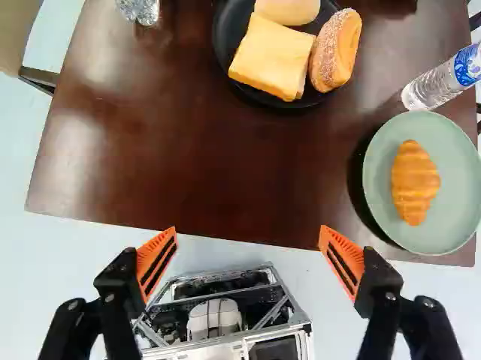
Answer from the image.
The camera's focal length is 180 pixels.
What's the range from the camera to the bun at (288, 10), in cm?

28.8 centimetres.

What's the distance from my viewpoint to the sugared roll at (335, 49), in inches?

10.4 inches.

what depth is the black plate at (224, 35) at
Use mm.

306 millimetres.

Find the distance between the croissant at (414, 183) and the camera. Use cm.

28.2 centimetres.

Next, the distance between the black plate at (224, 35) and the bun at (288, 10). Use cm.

11.2 centimetres.

